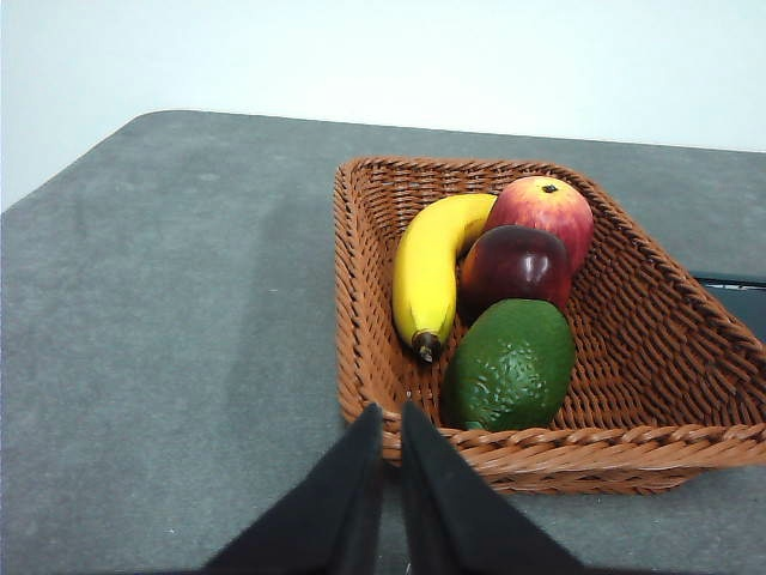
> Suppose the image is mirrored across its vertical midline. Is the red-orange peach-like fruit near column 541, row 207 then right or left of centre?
left
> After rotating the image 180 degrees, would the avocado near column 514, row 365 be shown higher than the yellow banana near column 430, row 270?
yes
